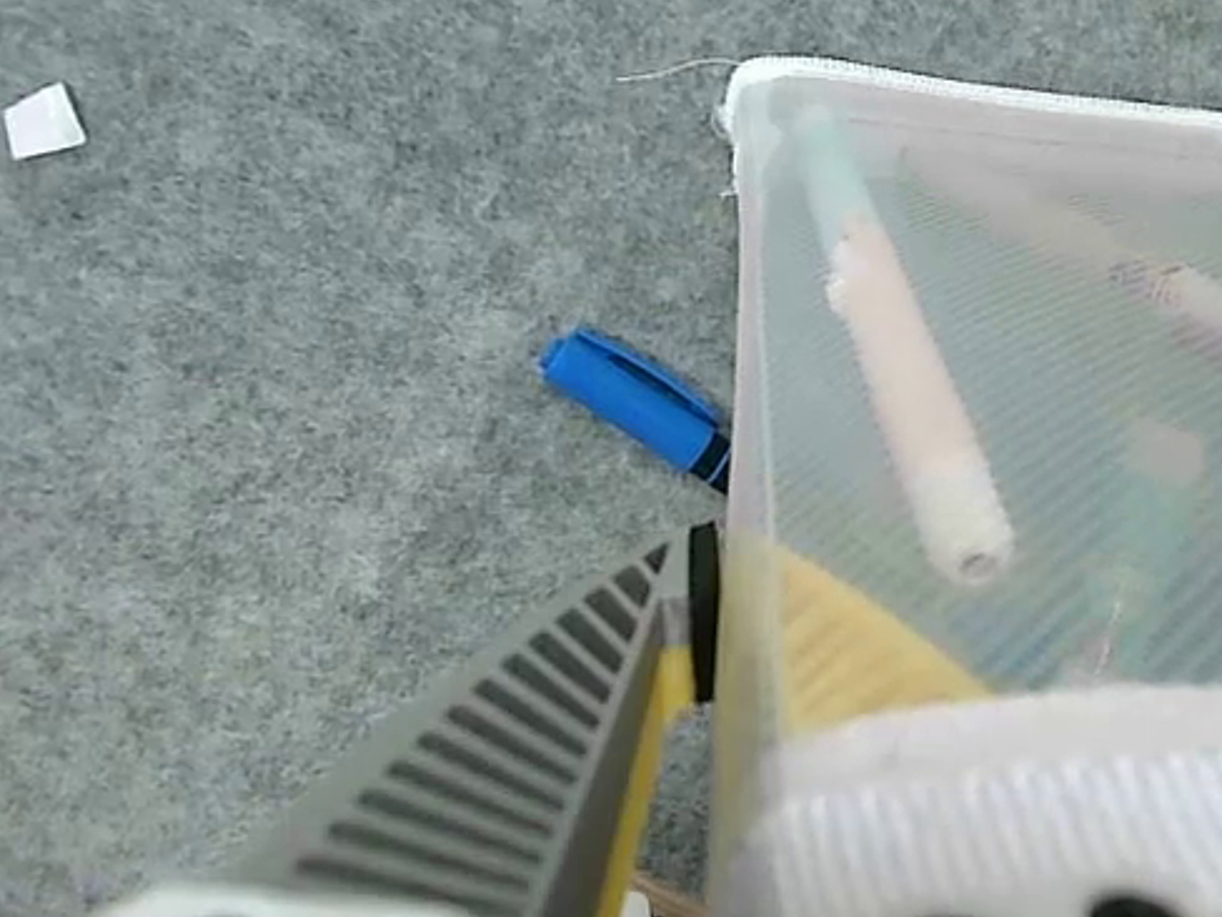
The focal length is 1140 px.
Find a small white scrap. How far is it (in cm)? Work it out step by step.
Position in the image: (43, 121)
Edges: (31, 93), (51, 153)
Apparent span = sqrt((51 - 31)^2 + (153 - 93)^2) = 63 px
Actual span: about 1.3 cm
Distance = focal length * actual span / apparent span = 1140 * 1.3 / 63 = 23.5 cm
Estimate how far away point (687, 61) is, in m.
0.238
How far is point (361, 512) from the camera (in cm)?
23.6
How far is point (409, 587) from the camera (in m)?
0.241
